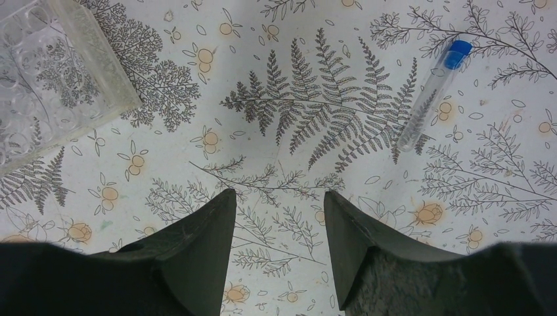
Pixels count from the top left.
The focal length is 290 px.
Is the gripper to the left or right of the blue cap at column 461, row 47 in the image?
left
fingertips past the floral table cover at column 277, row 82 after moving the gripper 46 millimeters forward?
nope
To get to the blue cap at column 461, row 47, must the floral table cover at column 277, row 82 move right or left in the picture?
right
